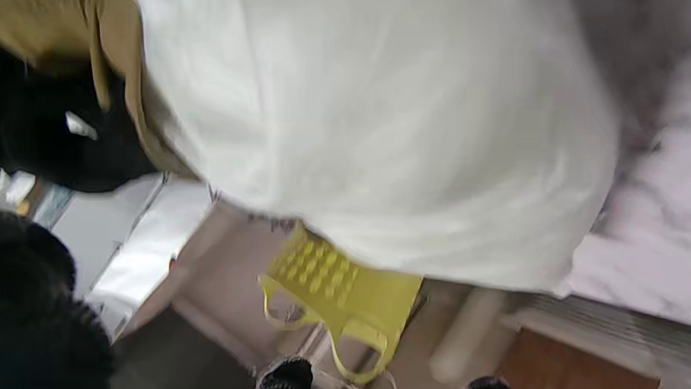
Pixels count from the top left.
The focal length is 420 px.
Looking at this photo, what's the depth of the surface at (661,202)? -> 29.2 centimeters
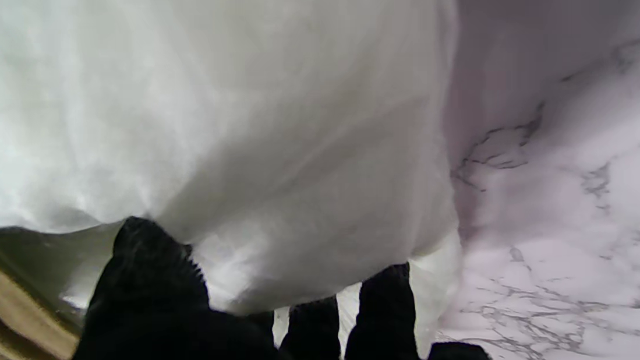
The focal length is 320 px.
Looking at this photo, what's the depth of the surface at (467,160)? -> 14.3 centimeters
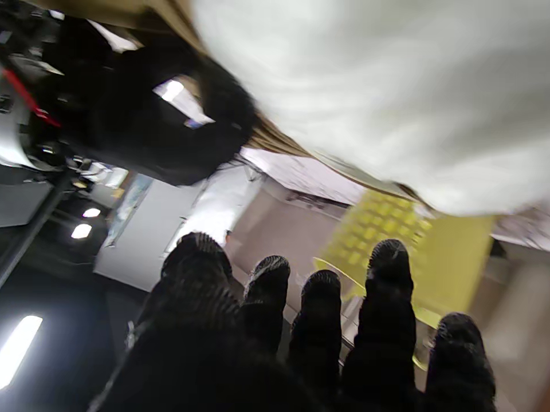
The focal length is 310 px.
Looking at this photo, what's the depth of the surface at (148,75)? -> 21.3 centimeters
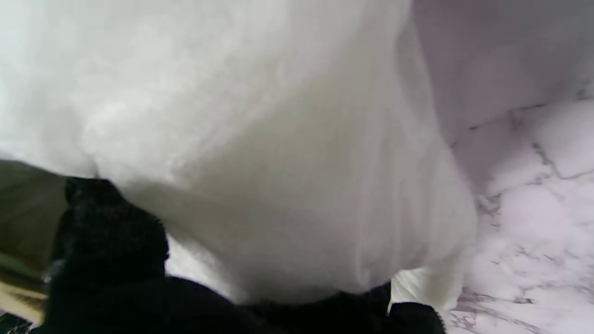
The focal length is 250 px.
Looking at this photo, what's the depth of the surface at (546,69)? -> 8.8 centimeters
